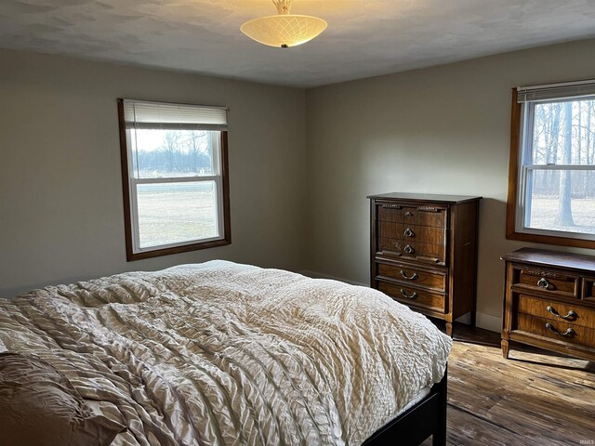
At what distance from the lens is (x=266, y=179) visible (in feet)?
16.0

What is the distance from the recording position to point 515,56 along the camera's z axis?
3.47 meters

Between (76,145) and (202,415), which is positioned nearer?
(202,415)

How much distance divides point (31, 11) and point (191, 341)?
196 cm

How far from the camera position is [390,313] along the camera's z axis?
2.06 m

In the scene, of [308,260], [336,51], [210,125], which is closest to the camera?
[336,51]

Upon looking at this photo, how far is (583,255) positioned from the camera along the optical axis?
10.5 ft

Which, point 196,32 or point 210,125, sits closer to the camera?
point 196,32

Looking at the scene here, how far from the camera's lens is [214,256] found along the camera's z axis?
14.6ft

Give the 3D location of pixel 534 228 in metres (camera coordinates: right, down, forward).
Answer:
(1.86, 0.04, 3.53)

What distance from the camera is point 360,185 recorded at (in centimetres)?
474

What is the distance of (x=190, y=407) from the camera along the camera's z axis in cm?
133

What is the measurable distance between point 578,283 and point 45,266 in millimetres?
3770

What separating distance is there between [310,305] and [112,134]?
2478 mm

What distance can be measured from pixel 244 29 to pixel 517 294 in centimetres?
253

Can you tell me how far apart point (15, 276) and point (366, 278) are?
3.20 m

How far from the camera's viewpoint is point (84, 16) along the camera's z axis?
8.07 ft

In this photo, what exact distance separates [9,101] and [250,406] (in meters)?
2.99

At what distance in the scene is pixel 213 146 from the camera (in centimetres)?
441

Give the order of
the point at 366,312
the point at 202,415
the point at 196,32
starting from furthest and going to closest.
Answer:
1. the point at 196,32
2. the point at 366,312
3. the point at 202,415

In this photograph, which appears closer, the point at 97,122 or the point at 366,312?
the point at 366,312

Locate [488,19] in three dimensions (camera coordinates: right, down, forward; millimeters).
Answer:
(1113, -1189, 2623)

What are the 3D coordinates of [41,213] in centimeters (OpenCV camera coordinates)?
(-193, -7, 338)
